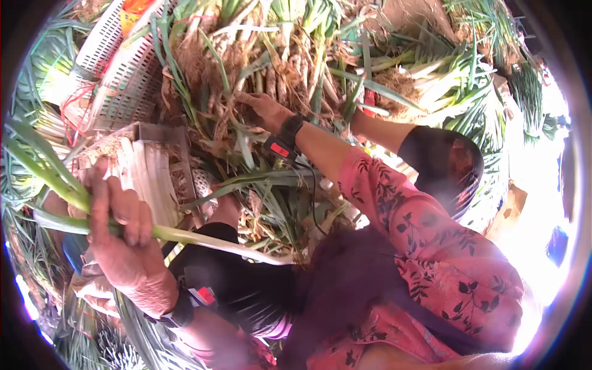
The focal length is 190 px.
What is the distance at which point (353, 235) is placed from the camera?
1.385ft

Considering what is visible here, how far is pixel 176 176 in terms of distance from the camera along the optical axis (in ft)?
2.099

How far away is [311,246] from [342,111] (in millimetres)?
434

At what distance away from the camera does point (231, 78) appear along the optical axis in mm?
432

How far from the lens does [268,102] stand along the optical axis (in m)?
0.363

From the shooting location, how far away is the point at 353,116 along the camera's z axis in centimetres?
54.6

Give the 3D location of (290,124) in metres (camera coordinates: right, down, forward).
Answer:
(0.003, -0.108, 0.356)

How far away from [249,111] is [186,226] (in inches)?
13.01

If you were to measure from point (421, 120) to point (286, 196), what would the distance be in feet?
1.907

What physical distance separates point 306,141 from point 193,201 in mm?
337

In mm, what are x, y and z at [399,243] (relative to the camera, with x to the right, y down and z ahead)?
(150, 86, 214)

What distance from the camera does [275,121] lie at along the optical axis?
376 millimetres

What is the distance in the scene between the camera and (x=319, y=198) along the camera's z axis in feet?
1.846

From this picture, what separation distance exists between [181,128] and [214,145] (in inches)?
5.64

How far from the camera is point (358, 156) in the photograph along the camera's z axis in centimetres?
29.0

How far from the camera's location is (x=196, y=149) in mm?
626

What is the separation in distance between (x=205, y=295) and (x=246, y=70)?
0.462m

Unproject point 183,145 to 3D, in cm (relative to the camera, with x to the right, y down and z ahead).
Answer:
(-28.3, -9.3, 44.9)
